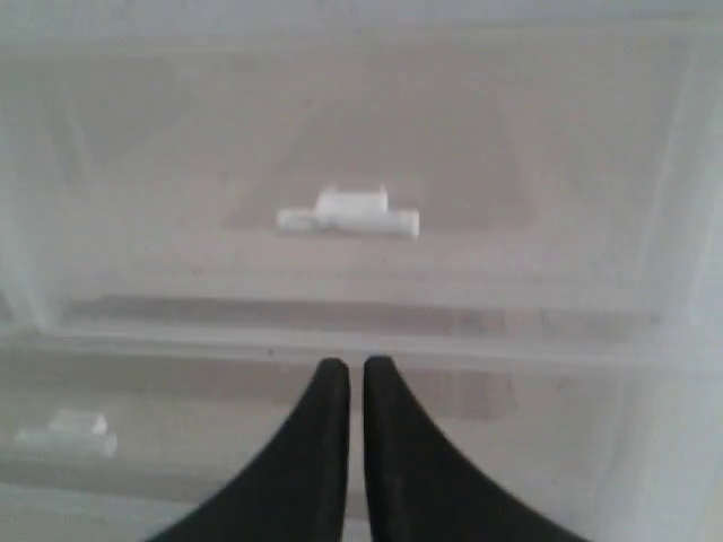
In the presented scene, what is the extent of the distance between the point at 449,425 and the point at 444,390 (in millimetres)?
16

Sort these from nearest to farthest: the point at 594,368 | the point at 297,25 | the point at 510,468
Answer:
the point at 297,25
the point at 594,368
the point at 510,468

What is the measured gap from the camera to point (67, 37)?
0.361 ft

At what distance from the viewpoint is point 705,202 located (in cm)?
12.5

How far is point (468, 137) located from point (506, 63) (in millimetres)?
19

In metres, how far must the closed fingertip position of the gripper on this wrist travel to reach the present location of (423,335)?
0.038

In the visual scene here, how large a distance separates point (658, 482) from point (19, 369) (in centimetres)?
19.7

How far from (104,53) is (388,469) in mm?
96

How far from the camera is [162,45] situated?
0.109 metres

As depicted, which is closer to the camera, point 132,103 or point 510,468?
point 132,103

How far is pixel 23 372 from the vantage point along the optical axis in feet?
0.571

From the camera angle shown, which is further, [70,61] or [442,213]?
[442,213]

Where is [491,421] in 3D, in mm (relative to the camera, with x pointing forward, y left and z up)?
(169, -40, -52)

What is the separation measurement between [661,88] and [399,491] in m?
0.089

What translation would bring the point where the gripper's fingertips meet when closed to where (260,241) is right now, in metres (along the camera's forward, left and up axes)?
(0.031, 0.027, 0.034)

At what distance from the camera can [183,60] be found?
0.370ft

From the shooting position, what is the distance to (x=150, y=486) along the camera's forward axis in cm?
19.4

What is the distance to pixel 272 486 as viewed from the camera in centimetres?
7.0

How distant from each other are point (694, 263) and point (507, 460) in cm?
8.1

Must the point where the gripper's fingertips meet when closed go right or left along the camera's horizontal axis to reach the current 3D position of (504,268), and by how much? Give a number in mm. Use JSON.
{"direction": "right", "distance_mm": 37}

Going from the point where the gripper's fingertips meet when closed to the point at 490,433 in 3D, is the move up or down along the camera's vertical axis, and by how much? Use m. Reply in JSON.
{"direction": "down", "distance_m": 0.025}

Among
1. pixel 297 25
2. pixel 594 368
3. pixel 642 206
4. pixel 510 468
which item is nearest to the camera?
pixel 297 25

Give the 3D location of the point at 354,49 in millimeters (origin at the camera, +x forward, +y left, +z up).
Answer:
(105, 1, 38)

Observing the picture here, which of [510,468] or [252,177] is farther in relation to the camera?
[510,468]

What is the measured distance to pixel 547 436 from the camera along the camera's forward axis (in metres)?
0.168

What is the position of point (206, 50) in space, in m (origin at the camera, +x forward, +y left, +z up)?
(0.109, 0.030, 0.039)

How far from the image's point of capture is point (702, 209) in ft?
0.414
